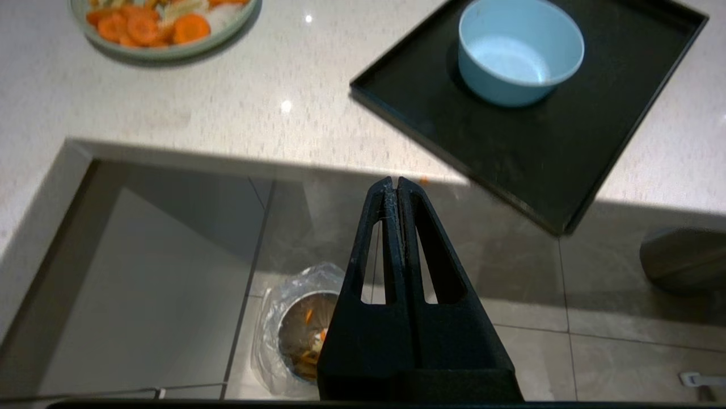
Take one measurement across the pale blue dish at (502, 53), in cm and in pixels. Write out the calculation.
Physical span ≈ 11.7 cm
Edge pixels: (457, 53), (584, 53)
Apparent span = 584 - 457 = 127 px
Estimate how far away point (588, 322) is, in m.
1.106
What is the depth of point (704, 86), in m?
0.418
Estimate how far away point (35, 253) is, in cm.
33.0
